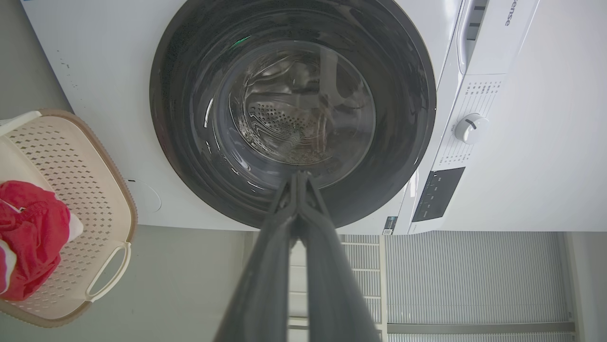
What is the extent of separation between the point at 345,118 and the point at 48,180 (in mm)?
583

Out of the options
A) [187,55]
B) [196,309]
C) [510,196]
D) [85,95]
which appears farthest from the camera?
[196,309]

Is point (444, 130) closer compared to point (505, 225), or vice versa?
point (444, 130)

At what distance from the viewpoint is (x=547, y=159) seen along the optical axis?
0.508 meters

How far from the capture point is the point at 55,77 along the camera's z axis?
0.434 metres

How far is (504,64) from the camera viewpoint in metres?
0.389

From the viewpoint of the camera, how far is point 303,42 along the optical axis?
1.263 feet

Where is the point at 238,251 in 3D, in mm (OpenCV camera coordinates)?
(-439, 595, 1582)

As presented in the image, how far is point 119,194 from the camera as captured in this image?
18.01 inches

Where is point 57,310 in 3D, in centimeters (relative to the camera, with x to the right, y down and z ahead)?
(-39.3, 23.4, 34.4)

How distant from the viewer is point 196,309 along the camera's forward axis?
103.8 centimetres

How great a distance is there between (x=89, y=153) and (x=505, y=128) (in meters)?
0.800

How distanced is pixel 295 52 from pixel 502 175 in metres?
0.548

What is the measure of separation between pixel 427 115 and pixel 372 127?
96 mm

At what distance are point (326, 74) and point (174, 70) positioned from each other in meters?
0.260

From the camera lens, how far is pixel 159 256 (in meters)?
0.792

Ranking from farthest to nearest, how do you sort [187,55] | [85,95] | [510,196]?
[510,196], [85,95], [187,55]

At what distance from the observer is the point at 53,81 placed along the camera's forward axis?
43.1 cm

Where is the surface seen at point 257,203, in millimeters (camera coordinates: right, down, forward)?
(-100, 85, 517)

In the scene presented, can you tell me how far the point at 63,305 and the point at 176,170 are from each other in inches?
11.12

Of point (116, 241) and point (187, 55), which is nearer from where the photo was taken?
point (187, 55)

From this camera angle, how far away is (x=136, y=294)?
68.5cm
